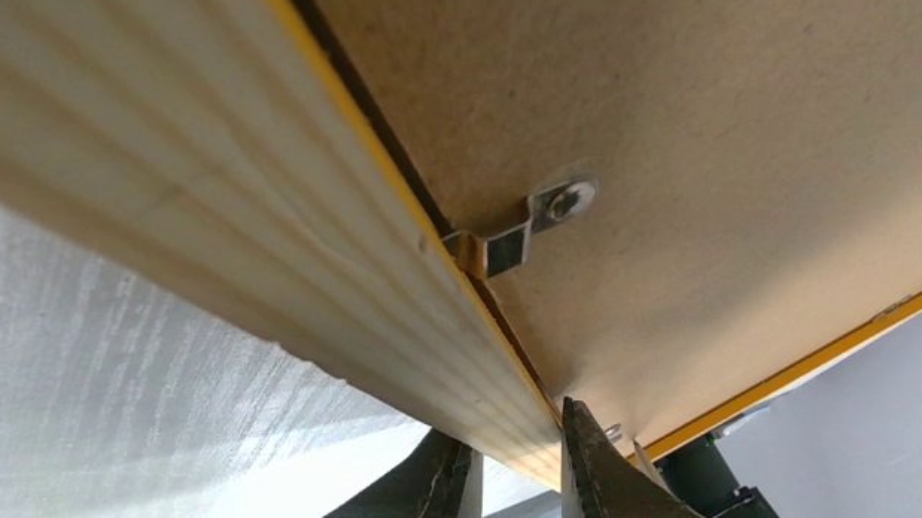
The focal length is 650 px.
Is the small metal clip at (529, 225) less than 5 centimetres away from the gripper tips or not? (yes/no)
no
